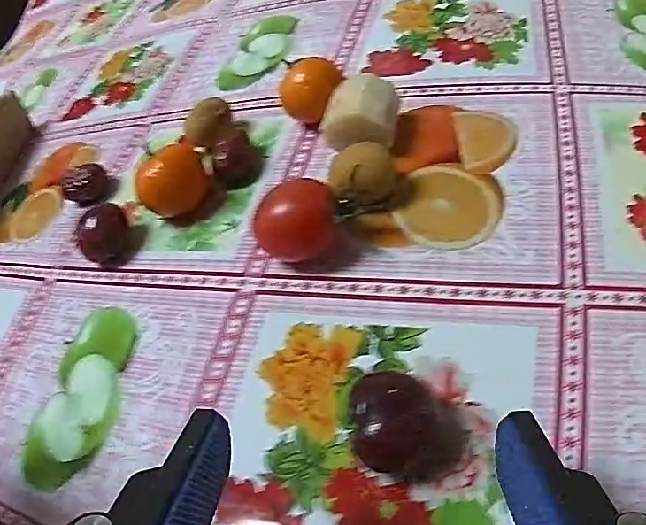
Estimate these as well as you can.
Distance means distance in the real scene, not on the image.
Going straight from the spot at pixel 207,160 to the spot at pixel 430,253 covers 13.8 centimetres.
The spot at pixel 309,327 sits 19.6 centimetres from the camera.
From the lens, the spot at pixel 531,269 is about 18.2 centimetres away.
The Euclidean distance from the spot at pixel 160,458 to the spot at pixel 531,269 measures 14.7 centimetres.
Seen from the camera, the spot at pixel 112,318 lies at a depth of 22.9 centimetres.
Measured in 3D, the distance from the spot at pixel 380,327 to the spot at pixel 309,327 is 2.6 centimetres.
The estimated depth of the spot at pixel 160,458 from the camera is 17.8 centimetres.
